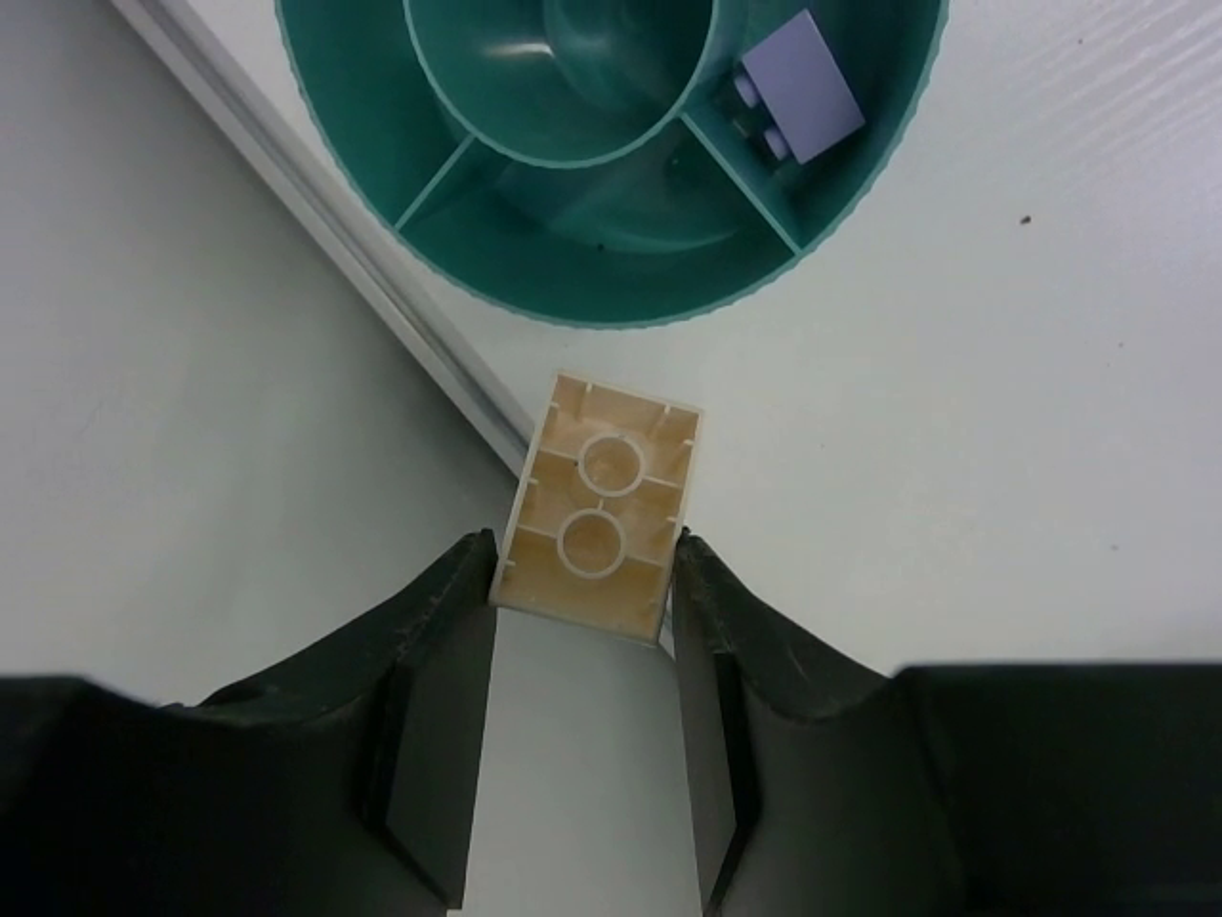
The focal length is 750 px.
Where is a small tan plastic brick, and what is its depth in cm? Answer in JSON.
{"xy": [596, 501], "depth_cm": 14.3}
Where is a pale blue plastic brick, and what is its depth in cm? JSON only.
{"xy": [802, 86], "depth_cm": 18.8}
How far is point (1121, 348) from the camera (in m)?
0.26
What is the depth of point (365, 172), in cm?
19.2
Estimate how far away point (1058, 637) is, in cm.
32.1
